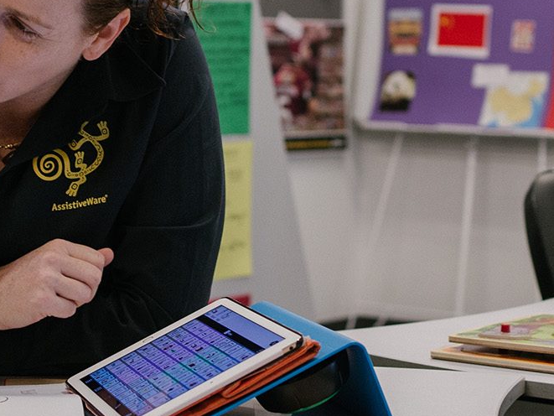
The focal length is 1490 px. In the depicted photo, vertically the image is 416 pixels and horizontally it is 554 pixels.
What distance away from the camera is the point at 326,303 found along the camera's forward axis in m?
5.18

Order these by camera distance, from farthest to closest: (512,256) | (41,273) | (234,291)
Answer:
1. (512,256)
2. (234,291)
3. (41,273)

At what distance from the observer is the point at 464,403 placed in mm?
1495

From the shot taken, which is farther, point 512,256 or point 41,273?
point 512,256

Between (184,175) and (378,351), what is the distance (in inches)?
13.5

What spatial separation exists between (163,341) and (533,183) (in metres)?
1.25

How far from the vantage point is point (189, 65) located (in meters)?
1.70

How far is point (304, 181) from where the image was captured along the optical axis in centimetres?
503

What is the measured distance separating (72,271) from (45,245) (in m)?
0.06

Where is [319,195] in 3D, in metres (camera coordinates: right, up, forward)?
(0.15, 0.04, 5.09)

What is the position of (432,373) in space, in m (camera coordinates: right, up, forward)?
(0.17, -0.18, 1.63)

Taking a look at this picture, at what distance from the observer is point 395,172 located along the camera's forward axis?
514 centimetres

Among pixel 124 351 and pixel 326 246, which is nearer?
pixel 124 351

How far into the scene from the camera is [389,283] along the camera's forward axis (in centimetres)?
523

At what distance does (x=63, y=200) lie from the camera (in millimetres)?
1609

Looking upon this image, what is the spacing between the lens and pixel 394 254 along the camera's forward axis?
205 inches

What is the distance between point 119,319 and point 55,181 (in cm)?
16

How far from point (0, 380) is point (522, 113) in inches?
130

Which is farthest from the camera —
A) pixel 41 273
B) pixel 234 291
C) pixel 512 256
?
pixel 512 256

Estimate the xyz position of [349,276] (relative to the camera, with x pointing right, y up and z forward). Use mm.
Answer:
(254, -241, 5258)

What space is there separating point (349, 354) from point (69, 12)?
44cm

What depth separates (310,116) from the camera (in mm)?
5001
